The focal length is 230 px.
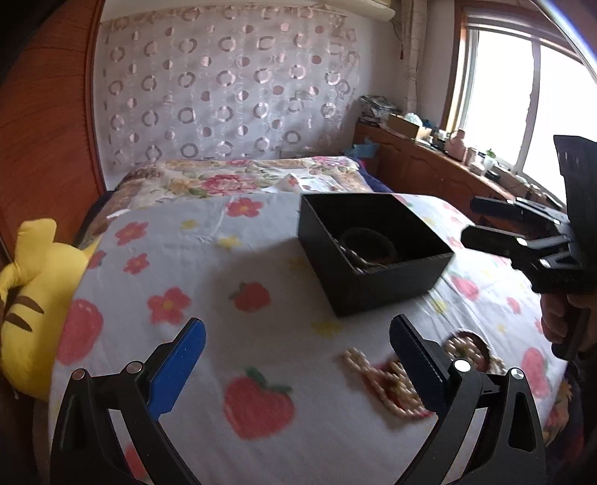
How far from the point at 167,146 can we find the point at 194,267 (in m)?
1.932

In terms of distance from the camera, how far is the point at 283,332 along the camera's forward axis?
6.98 inches

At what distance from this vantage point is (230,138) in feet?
5.737

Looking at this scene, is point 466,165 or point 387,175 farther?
point 387,175

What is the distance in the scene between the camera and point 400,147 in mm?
1564

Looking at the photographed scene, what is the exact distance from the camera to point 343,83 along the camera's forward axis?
65.53 inches

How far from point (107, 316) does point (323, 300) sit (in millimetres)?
211

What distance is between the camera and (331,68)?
5.050 ft

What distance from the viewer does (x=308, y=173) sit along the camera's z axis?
3.932 feet

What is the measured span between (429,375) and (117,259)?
30.5 cm

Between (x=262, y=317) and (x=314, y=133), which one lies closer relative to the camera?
(x=262, y=317)

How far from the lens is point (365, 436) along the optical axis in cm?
11.5

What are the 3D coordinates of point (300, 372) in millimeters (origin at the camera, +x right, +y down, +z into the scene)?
(2, 87, 152)

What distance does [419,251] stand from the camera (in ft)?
0.782

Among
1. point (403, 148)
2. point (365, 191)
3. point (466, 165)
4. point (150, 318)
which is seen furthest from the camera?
point (403, 148)

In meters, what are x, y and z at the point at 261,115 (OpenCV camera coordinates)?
(-0.314, -1.190, 1.708)

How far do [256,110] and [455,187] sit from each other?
1.652m

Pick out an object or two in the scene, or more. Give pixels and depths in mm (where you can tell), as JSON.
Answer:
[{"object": "yellow striped plush", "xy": [33, 291]}, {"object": "open black box", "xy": [377, 283], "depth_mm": 172}, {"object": "pale beaded string", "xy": [384, 384]}]
